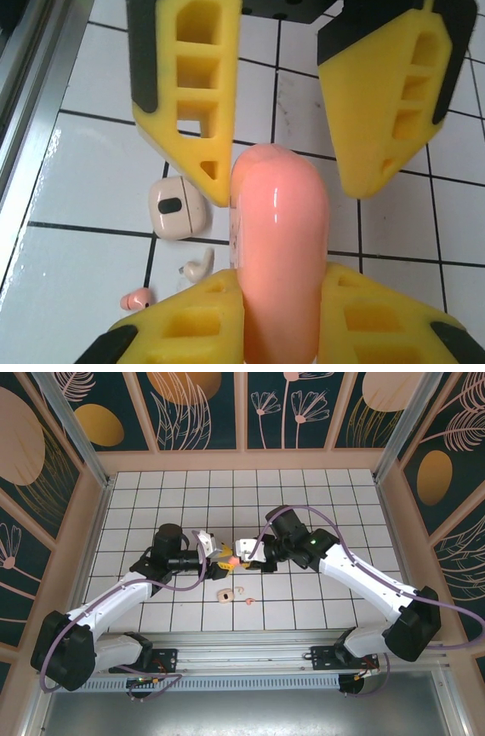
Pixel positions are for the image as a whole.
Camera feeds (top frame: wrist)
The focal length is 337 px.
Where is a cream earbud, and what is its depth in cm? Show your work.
Location: (200, 267)
Edge pixels: (185, 277), (214, 256)
Size in pixels = √((214 - 185)² + (277 - 256)²) = 36 px
True size ≈ 2.9 cm
Distance from the camera = focal length × true size / size in pixels = 337 × 2.9 / 36 = 27.1 cm
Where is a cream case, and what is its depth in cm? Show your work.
Location: (177, 207)
Edge pixels: (172, 177), (182, 238)
Size in pixels = √((182 - 172)² + (238 - 177)²) = 62 px
True size ≈ 5.2 cm
Distance from the camera = focal length × true size / size in pixels = 337 × 5.2 / 62 = 28.3 cm
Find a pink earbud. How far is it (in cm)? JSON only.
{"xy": [138, 300], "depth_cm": 25.7}
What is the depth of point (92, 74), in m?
0.315
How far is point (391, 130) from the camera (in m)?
0.109
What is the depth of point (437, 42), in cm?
10.0
